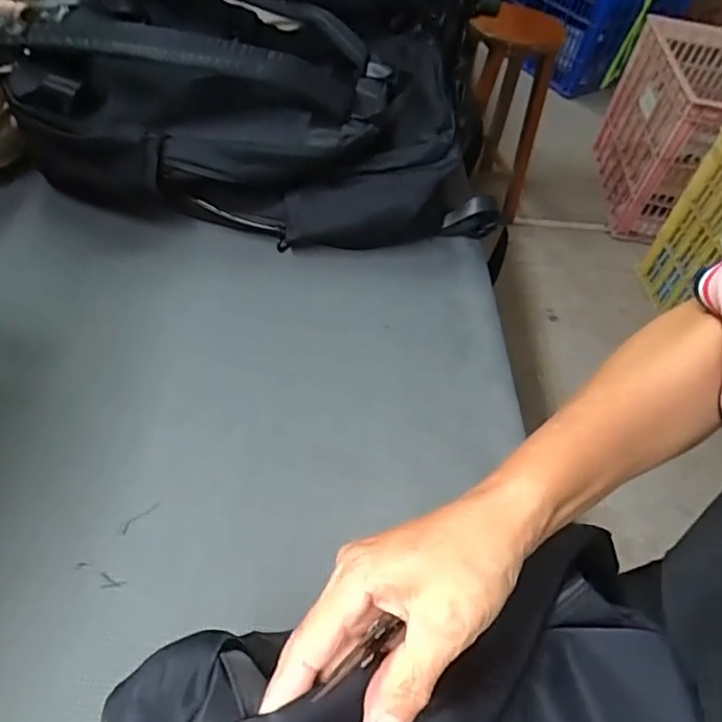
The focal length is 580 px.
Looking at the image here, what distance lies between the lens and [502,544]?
0.24 metres

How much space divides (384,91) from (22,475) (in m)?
0.55

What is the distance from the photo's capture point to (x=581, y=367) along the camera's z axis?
1664 millimetres

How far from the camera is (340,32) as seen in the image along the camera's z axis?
2.230 feet

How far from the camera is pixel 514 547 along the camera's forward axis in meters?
0.24

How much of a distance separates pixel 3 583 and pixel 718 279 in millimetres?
466

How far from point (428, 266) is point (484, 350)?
116mm

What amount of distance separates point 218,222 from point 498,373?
33.8cm

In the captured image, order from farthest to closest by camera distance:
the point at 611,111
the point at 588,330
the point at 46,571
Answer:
the point at 611,111, the point at 588,330, the point at 46,571

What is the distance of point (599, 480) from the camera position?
28.4 cm

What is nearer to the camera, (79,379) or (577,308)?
(79,379)

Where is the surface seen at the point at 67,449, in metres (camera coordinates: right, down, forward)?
(-0.229, 0.069, 0.449)

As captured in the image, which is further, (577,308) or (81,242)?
(577,308)

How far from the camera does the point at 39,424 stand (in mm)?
463

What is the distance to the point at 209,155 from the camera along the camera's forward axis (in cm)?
55.9

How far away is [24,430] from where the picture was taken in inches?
17.95

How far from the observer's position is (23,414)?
1.541 feet

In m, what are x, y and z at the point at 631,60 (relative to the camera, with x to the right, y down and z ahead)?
(0.943, -1.051, 2.062)

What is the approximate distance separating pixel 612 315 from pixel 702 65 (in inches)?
36.25

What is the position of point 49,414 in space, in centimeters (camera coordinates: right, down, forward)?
(-25.5, 4.4, 47.0)

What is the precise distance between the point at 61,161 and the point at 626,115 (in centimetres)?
205.4

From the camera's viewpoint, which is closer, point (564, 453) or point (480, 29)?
point (564, 453)

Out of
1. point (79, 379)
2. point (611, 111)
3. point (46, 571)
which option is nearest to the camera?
point (46, 571)
